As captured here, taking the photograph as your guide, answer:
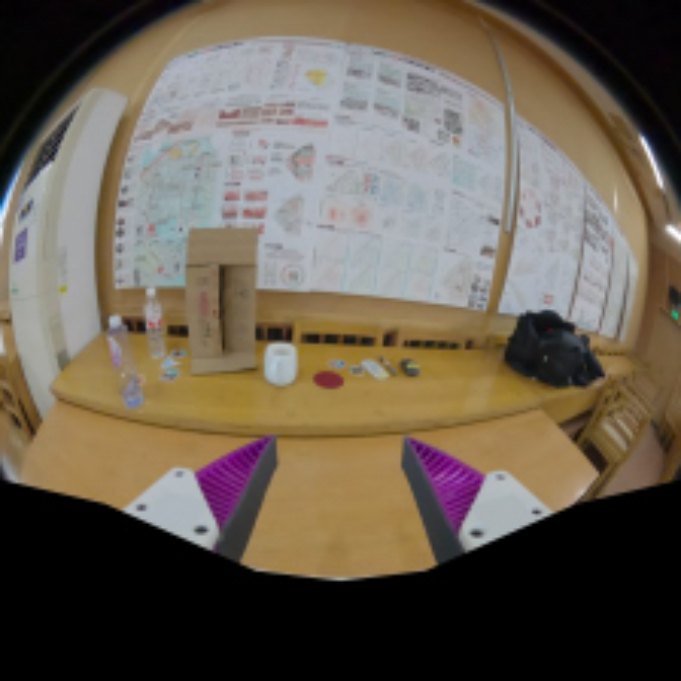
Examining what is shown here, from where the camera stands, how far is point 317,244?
89.6 centimetres

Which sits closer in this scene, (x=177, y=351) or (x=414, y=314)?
(x=177, y=351)

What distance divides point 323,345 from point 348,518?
0.682 m

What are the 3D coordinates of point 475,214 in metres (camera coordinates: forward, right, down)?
(0.940, 0.577, -0.535)

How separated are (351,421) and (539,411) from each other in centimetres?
79.1

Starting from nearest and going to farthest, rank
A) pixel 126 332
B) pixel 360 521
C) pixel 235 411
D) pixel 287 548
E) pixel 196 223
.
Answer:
pixel 287 548
pixel 360 521
pixel 126 332
pixel 235 411
pixel 196 223

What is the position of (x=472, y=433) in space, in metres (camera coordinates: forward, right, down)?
(0.689, 0.393, 0.279)

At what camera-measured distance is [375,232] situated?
3.002 ft

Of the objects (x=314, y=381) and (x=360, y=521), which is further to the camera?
(x=314, y=381)

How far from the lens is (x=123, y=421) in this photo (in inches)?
19.28

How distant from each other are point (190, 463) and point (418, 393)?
657 millimetres

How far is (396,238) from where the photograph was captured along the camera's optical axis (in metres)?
0.935

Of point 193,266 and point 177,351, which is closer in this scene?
point 193,266

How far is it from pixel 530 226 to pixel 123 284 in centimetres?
191.3

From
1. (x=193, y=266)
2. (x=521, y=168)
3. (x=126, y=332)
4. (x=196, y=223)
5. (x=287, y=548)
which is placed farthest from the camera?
(x=521, y=168)

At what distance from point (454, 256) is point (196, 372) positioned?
41.21 inches

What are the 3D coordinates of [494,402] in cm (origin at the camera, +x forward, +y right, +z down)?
(77.2, 51.6, 21.3)

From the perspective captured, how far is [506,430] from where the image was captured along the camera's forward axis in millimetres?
704

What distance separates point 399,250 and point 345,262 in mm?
217

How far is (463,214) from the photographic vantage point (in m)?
0.932

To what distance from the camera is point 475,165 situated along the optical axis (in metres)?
0.846

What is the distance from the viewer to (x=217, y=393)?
0.638m

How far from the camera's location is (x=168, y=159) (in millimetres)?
643
